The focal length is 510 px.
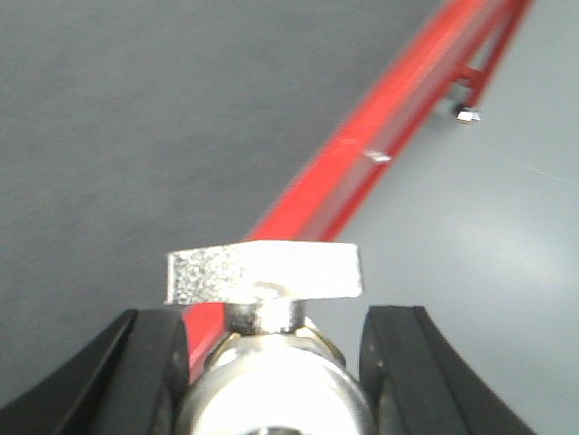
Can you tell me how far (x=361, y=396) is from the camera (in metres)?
0.097

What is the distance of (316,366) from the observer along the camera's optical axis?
97 millimetres

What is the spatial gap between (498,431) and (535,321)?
1688 mm

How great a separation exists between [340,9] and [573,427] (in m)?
1.363

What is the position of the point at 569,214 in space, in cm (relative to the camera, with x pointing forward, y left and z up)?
(172.3, -90.3, 1.2)

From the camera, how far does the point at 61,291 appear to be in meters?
0.430

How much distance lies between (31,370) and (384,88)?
17.53 inches

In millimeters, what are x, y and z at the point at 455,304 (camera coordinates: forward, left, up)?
(1623, -507, -264)

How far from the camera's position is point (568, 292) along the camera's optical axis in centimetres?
161.7

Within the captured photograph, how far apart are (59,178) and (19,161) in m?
0.054

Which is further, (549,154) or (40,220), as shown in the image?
(549,154)

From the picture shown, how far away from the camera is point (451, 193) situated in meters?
1.764

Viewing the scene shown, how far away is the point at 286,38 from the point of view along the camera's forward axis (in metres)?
0.636

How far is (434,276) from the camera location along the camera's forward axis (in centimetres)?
165.9

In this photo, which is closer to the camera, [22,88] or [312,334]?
[312,334]

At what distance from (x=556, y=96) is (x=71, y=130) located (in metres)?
1.859

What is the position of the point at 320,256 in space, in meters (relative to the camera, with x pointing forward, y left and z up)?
(0.113, -0.007, -0.008)

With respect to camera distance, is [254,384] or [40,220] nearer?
[254,384]

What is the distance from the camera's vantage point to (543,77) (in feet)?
6.366

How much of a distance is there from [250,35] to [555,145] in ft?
5.025

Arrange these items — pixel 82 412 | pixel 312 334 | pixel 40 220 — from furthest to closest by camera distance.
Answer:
pixel 40 220, pixel 312 334, pixel 82 412

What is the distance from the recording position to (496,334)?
61.97 inches

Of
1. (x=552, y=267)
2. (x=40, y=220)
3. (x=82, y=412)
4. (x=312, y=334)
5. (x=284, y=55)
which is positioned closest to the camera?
(x=82, y=412)
